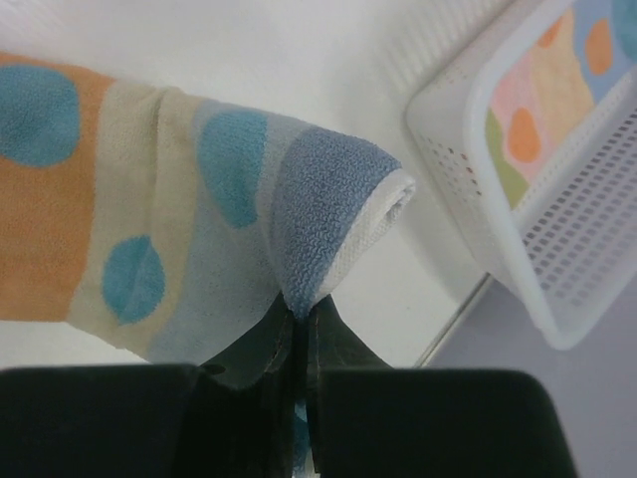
Determine whether the point at (x=242, y=293) is located at a distance greater than 8.5 cm from the camera. Yes.
Distance of the point at (x=420, y=135) from the lens? Give it in cm. Tell me briefly. It's about 29.8 cm away.
Tell me the distance from the camera to the point at (x=578, y=221). Give it in cm. Tell me briefly. Its depth is about 38.4 cm.
Estimate the camera's range to the point at (x=66, y=31). Give it in cm. Tell me briefly. Depth: 19.2 cm.
the point at (x=165, y=370) further than 2 cm from cam Yes.
At what distance from the camera does the point at (x=240, y=357) appear? Give it in cm. Tell me briefly. Its depth is about 8.0 cm.
Estimate depth: the point at (x=564, y=37). Give it in cm. Tell me briefly. It's 33.3 cm away.
